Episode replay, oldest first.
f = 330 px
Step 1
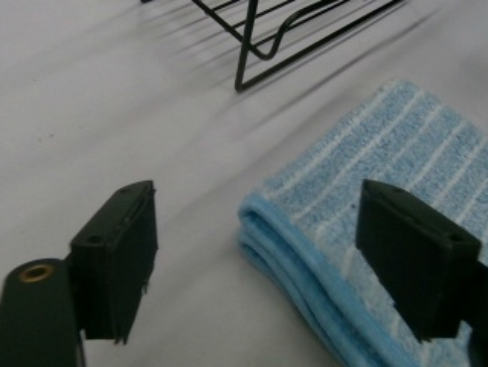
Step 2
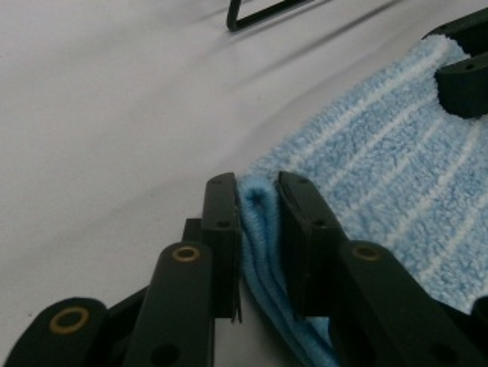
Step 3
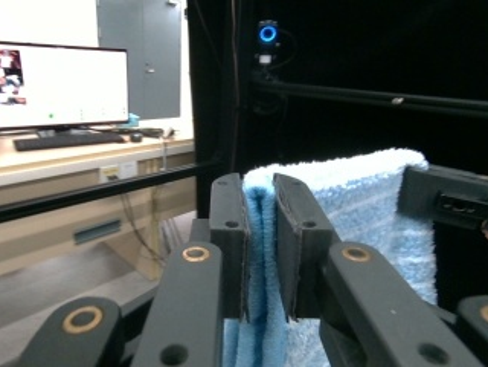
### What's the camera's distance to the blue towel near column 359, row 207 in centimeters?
Around 15.9 centimetres

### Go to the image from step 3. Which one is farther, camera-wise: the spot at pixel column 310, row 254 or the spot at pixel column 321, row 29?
The spot at pixel column 321, row 29

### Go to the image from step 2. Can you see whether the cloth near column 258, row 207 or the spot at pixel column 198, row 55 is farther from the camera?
The spot at pixel column 198, row 55

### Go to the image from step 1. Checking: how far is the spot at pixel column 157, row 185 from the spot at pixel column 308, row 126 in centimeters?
Around 9.7 centimetres

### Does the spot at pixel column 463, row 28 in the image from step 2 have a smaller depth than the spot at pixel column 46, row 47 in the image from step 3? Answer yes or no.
Yes

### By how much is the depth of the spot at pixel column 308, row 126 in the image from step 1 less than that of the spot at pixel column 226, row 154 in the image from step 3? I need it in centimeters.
118.8 centimetres

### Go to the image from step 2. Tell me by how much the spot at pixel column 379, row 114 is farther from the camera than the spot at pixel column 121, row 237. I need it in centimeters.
Around 2.0 centimetres

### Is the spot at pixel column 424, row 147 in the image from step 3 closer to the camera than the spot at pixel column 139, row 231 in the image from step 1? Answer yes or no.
No

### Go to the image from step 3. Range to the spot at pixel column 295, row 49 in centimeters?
Around 126.0 centimetres

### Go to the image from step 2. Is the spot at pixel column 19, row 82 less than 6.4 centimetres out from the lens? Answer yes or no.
No

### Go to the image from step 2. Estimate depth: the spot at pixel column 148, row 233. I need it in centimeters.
Around 10.6 centimetres

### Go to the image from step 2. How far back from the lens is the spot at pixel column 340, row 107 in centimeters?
Around 12.0 centimetres

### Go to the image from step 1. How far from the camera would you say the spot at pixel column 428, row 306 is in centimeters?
Around 7.7 centimetres

